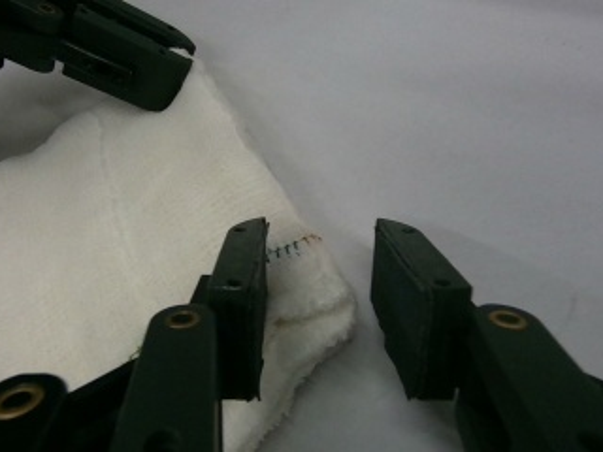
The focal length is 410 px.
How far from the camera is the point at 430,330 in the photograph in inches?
2.70

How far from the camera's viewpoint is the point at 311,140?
14.3 centimetres

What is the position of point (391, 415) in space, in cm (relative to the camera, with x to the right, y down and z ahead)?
(2.1, 4.5, 9.8)

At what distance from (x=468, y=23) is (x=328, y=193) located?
0.280 feet

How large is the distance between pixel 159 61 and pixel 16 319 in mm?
95

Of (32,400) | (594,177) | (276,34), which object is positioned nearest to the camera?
(32,400)

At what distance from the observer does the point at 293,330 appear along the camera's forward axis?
0.286ft

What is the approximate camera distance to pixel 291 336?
3.42 inches

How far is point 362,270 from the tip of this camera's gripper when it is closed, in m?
0.015

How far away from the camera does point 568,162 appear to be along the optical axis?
118 millimetres

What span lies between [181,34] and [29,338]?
0.123 meters

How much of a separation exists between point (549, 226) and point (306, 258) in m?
0.067

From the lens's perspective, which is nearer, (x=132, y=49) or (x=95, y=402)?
(x=95, y=402)

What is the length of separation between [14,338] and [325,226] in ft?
0.300

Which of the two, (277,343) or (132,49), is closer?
(277,343)

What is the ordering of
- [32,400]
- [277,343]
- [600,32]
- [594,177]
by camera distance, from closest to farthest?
[32,400]
[277,343]
[594,177]
[600,32]

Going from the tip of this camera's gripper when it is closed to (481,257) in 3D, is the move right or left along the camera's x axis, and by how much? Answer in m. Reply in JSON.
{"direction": "right", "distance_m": 0.044}

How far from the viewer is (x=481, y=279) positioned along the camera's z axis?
0.108m

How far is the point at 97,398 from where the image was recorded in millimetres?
60

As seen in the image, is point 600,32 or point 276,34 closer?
point 600,32

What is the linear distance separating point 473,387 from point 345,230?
6.4 cm

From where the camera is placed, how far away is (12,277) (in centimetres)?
12.5

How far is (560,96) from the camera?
0.422 feet

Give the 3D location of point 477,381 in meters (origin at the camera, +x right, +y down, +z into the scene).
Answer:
(0.028, 0.024, 0.065)

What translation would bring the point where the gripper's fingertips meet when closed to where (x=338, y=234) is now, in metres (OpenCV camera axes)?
(0.007, -0.004, 0.011)

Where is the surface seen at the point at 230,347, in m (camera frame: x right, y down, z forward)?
(-0.012, 0.021, 0.070)

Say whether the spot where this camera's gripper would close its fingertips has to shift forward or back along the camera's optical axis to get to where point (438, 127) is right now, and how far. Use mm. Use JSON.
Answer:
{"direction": "forward", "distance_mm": 21}
